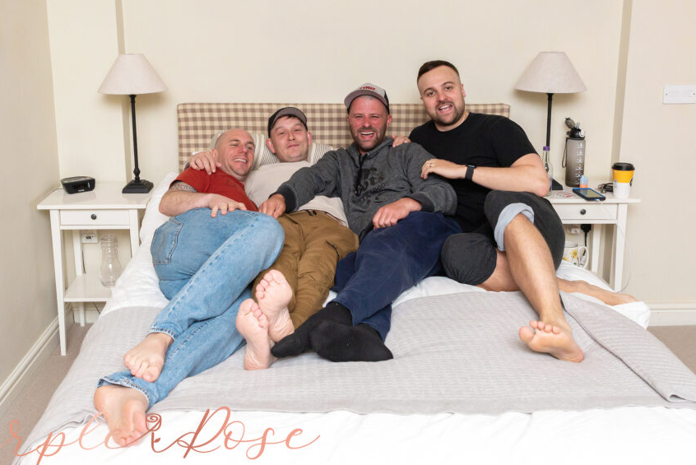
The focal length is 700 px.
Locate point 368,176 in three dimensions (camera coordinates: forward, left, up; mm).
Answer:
(2697, -78, 217)

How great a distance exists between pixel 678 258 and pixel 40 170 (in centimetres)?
296

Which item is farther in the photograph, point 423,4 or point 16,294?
point 423,4

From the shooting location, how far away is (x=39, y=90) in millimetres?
2953

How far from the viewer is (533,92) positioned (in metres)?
3.33

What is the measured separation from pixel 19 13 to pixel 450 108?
1.74m

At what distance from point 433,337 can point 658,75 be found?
6.76 feet

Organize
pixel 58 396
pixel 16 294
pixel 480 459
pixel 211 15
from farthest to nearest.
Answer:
pixel 211 15, pixel 16 294, pixel 58 396, pixel 480 459

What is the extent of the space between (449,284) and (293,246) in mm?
523

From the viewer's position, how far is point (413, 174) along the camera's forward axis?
263 cm

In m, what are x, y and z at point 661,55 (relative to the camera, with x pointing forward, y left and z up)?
(3.17, -1.43, 0.81)

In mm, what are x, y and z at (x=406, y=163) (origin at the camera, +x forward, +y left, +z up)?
(2668, -225, 265)

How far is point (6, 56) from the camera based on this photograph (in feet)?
8.65

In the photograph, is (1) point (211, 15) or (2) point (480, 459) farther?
(1) point (211, 15)

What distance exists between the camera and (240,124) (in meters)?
3.21

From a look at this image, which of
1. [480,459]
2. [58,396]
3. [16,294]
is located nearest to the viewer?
[480,459]

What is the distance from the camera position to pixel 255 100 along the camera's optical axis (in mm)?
3281

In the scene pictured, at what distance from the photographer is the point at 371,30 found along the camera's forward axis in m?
3.26

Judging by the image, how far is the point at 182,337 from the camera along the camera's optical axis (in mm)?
1684

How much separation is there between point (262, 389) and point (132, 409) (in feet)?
0.91

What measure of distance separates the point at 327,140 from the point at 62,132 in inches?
47.3

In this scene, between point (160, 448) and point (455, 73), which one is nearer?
point (160, 448)

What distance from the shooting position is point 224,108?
318 cm
